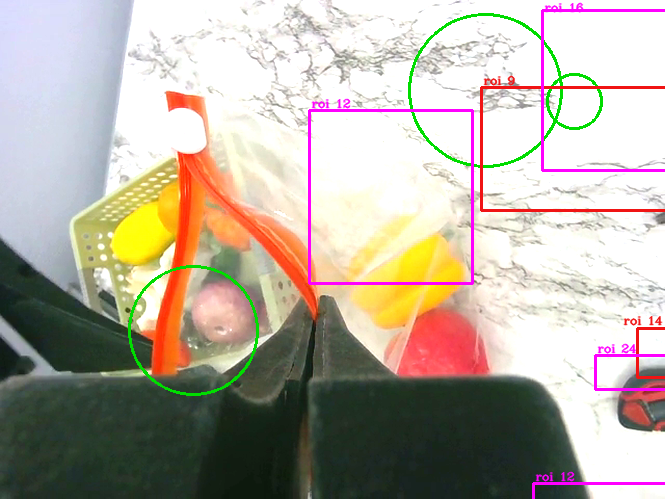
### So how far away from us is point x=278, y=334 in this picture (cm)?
10.4 cm.

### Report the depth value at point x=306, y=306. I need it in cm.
13.0 cm.

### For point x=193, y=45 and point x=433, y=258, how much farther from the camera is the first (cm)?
20.2 cm.

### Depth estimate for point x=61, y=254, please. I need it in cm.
64.2 cm.

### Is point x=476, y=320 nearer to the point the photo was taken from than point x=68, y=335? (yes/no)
No.

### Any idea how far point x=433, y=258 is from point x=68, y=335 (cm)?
22.6 cm.

